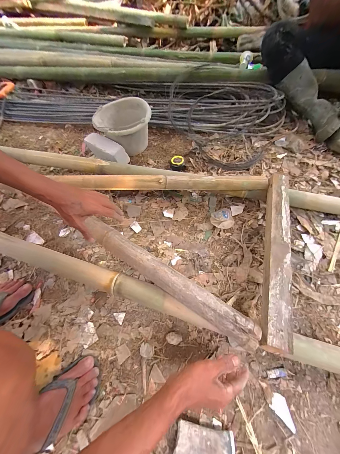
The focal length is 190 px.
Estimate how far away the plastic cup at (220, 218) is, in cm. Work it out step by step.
Opposite edges: (210, 220), (234, 220)
Physical size ≈ 8.9 cm
Apparent size = 234 - 210 = 24 px
Distance from the camera = focal length * physical size / apparent size = 190 * 8.9 / 24 = 70.5 cm
